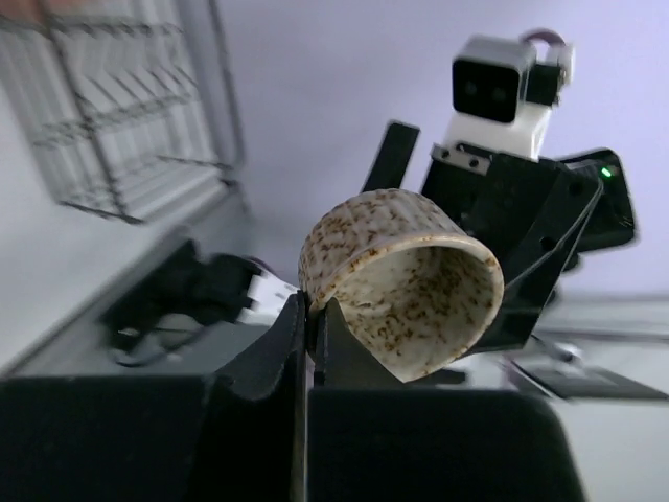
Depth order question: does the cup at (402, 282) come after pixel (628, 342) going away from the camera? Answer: No
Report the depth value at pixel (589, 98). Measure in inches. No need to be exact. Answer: 23 in
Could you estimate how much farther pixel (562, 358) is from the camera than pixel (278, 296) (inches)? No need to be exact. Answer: 10 in
